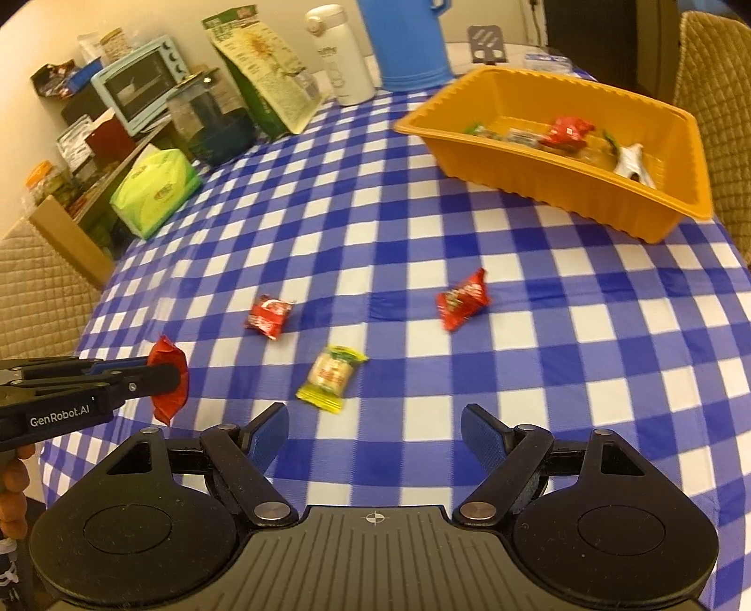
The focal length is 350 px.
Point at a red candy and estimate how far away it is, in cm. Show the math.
Pixel: (463, 302)
Edge pixels: (456, 286), (473, 314)
Span in pixels = √((473 - 456)² + (314 - 286)²) = 33 px
Real span ≈ 2.1 cm
Distance from the camera = focal length × real span / span in pixels = 350 × 2.1 / 33 = 22.3 cm
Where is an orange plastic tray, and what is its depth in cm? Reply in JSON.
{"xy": [496, 98], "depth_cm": 35.3}
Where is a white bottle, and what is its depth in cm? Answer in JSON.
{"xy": [337, 47], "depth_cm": 41.4}
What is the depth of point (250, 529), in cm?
5.4
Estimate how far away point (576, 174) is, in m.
0.209
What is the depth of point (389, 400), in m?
0.213
